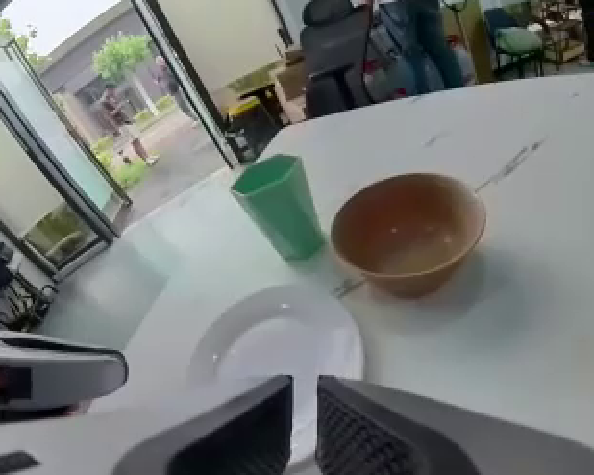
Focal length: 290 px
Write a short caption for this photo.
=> A robot gripper reaches over a white table set with dishes near an open glass door.
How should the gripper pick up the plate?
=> Grip it gently by the rim and keep it level.
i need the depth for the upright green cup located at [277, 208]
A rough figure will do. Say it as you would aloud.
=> two hundred fifty millimetres
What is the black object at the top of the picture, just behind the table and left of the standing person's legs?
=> It is a black office chair.
